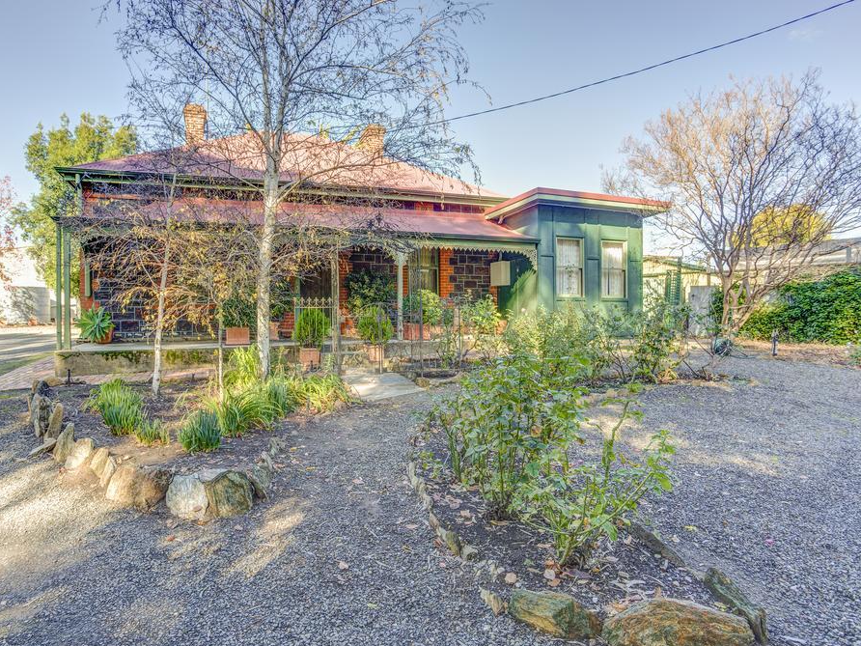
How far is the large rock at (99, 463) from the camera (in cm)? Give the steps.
Edges: (106, 448), (93, 475)
Real span ≈ 25.2 cm
Span in pixels = √((106 − 93)² + (475 − 448)²) = 30 px
Focal length ≈ 470 px
Depth = focal length × real span ÷ span in pixels = 470 × 25.2 ÷ 30 = 394.8 cm
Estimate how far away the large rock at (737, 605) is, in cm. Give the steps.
Edges: (704, 572), (767, 640)
Real span ≈ 41.8 cm
Span in pixels = √((767 − 704)² + (640 − 572)²) = 93 px
Depth = focal length × real span ÷ span in pixels = 470 × 41.8 ÷ 93 = 211.2 cm
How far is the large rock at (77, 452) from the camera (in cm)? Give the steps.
Edges: (88, 438), (71, 471)
Real span ≈ 32.5 cm
Span in pixels = √((88 − 71)² + (471 − 438)²) = 37 px
Depth = focal length × real span ÷ span in pixels = 470 × 32.5 ÷ 37 = 412.8 cm
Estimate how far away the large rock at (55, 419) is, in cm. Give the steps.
Edges: (60, 402), (51, 439)
Real span ≈ 38.1 cm
Span in pixels = √((60 − 51)² + (439 − 402)²) = 38 px
Depth = focal length × real span ÷ span in pixels = 470 × 38.1 ÷ 38 = 471.2 cm
